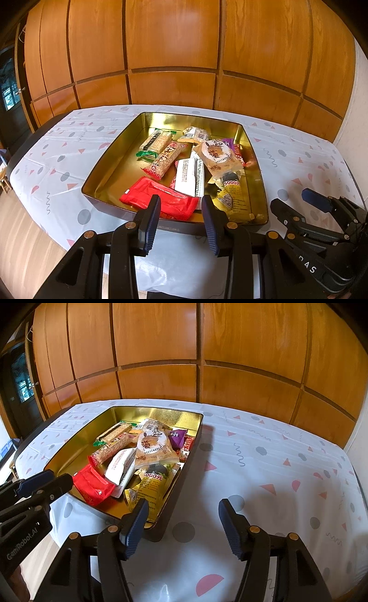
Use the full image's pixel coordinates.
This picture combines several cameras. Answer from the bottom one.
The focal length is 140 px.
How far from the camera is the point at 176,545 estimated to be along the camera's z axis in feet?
0.52

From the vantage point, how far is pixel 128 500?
182 millimetres

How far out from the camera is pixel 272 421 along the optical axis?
42.9 cm

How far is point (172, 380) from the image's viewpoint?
1.667 ft

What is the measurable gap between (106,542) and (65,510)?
0.749ft

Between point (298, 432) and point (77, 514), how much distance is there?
66.0cm

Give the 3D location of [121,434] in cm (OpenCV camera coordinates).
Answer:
(-14.1, -4.2, 29.8)

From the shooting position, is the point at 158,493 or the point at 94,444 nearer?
the point at 158,493

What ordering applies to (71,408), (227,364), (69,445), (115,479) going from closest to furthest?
(115,479), (69,445), (227,364), (71,408)

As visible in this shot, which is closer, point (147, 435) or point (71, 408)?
point (147, 435)

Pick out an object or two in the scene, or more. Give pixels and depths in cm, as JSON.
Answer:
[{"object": "yellow packet", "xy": [152, 489], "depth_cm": 19.0}, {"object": "red packet", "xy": [91, 484], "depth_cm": 20.7}, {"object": "table", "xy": [276, 463], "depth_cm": 27.4}, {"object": "gold tin tray", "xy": [69, 450], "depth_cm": 25.7}, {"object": "white packet", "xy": [119, 466], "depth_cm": 23.5}, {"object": "round pastry pack", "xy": [153, 445], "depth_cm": 24.5}]

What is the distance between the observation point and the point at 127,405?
0.52 metres

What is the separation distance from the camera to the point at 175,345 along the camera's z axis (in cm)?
40.8

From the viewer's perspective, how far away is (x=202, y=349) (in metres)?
0.40

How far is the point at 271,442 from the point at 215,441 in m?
0.16

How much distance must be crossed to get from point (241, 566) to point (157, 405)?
0.51 metres

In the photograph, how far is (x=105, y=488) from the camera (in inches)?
8.11

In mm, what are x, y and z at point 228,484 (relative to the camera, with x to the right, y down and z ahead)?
(80, 55, 238)
